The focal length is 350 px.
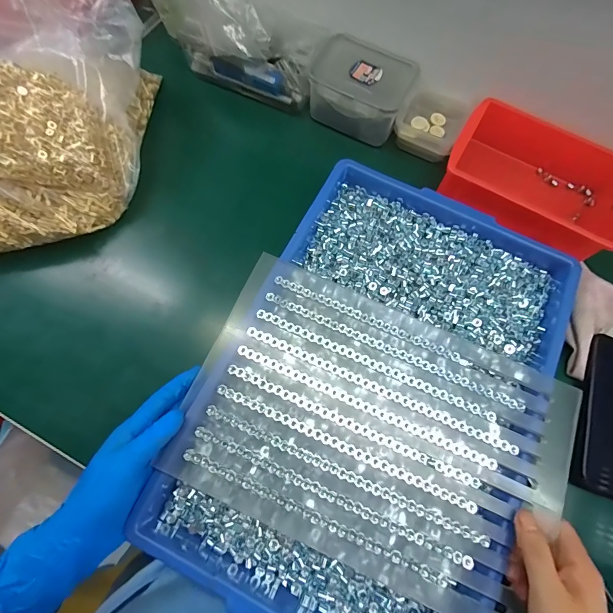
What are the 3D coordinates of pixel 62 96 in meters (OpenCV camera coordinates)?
(-0.263, -0.226, 0.382)

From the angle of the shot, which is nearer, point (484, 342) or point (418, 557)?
point (418, 557)

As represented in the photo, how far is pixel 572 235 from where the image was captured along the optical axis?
38.6cm

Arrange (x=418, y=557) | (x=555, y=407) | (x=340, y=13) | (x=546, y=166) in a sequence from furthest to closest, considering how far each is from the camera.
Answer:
1. (x=340, y=13)
2. (x=546, y=166)
3. (x=555, y=407)
4. (x=418, y=557)

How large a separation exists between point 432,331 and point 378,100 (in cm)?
28.1

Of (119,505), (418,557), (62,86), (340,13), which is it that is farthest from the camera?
(340,13)

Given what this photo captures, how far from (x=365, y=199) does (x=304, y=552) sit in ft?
1.200

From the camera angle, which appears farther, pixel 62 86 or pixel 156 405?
pixel 62 86

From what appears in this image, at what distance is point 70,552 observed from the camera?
26.0cm

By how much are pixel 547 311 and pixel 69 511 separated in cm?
47.0

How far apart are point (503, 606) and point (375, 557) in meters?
0.099

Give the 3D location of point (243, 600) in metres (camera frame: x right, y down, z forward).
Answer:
(-0.048, 0.225, 0.271)

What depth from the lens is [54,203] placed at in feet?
1.247

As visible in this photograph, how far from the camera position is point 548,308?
379 millimetres

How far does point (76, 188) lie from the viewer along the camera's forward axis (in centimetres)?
38.8

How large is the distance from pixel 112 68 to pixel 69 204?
158 millimetres

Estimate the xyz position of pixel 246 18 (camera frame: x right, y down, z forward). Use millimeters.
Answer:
(-72, -345, 424)

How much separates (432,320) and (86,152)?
1.348ft

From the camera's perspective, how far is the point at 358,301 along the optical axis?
381 mm

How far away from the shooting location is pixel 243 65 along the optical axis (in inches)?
17.88

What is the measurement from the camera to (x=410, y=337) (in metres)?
0.377

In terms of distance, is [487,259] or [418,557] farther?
[487,259]

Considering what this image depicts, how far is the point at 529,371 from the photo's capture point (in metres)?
0.351
